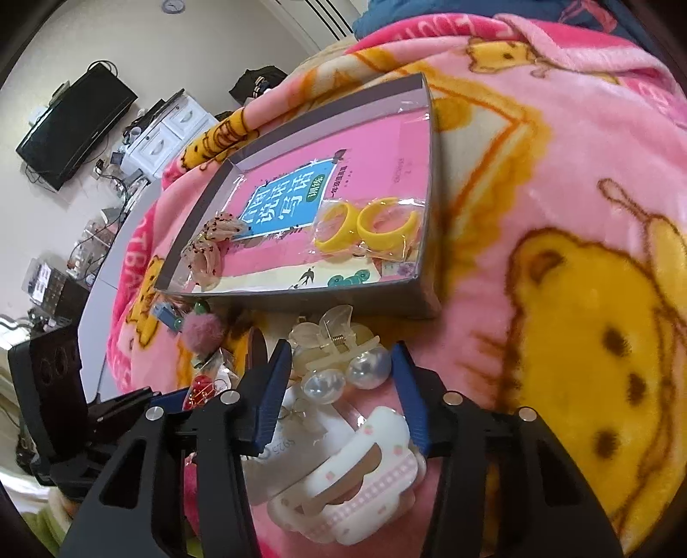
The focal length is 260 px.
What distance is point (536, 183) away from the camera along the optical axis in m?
0.118

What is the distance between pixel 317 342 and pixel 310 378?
17mm

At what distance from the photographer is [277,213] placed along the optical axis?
241mm

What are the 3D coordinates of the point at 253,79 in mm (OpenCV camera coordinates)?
(-721, -1672, 1599)

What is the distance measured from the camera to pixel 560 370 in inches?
2.99

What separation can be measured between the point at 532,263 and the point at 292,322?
0.473ft

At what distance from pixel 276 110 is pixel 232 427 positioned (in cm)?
46.4

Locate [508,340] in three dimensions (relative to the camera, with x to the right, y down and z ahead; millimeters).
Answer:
(74, 26, 98)

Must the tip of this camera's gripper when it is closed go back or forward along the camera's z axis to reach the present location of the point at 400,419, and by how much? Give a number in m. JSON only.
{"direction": "back", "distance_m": 0.045}

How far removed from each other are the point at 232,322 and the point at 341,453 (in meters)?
0.150

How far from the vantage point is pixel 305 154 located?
0.927 ft

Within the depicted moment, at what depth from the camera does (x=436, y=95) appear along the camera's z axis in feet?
0.716

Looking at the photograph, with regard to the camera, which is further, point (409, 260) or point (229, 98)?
point (229, 98)

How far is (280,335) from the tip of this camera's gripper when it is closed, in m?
0.056

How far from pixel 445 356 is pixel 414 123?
206 millimetres

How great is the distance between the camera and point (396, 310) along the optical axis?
0.125m

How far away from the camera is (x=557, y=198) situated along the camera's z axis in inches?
4.16

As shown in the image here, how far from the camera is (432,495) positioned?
78 millimetres

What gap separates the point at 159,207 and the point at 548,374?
0.620 meters

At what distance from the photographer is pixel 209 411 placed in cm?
6.9

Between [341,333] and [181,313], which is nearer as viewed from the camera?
[341,333]

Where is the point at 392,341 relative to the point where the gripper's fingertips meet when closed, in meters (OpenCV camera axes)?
(0.025, -0.006, 0.001)

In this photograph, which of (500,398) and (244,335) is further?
(244,335)

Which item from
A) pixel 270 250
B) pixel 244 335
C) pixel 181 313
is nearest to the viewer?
pixel 244 335

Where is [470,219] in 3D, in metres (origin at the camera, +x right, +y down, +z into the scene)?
(0.076, -0.037, 0.138)

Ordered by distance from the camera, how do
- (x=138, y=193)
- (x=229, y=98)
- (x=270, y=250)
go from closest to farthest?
(x=270, y=250) → (x=138, y=193) → (x=229, y=98)

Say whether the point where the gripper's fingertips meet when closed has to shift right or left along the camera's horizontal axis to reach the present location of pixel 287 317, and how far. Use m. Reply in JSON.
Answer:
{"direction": "left", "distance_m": 0.036}
